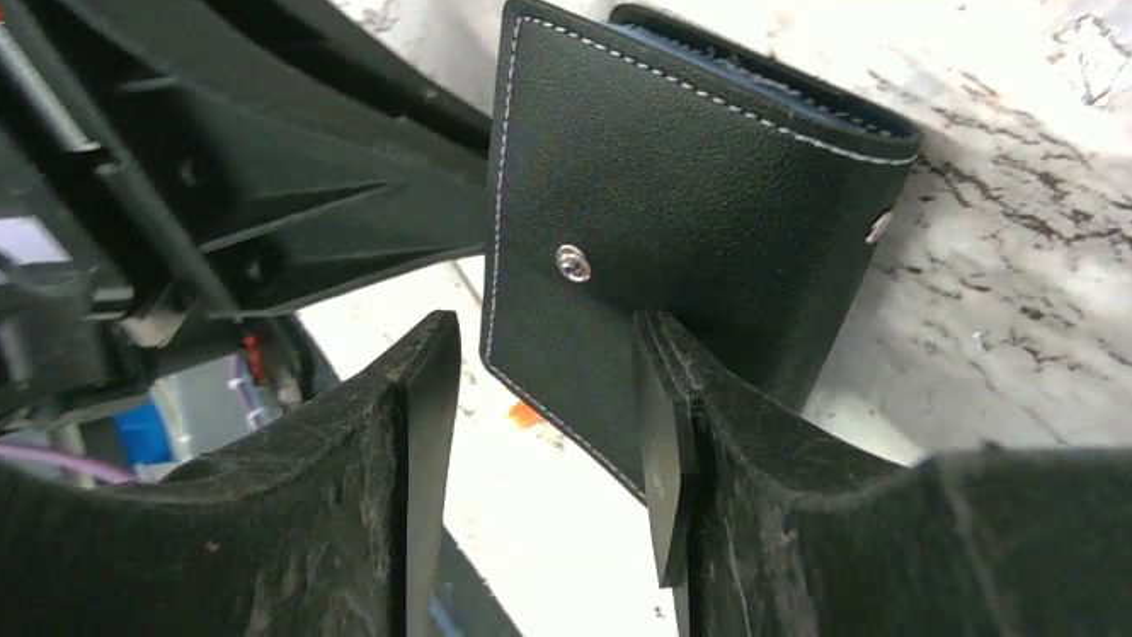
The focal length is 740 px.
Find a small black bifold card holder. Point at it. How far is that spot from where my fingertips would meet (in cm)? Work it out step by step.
Where the fingertips would meet: pixel (548, 324), depth ≈ 14.9 cm
Small black bifold card holder: pixel (700, 176), depth ≈ 13.0 cm
Ahead = object depth - fingertip depth = 13.0 - 14.9 = -1.9 cm
Right of the fingertips ≈ 2.8 cm
Down from the fingertips ≈ -2.8 cm
Straight-line distance = √(ahead² + right² + down²) = √((-1.9)² + 2.8² + (-2.8)²) = 4.4 cm
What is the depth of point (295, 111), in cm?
15.3
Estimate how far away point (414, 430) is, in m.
0.102
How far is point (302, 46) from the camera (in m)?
0.171
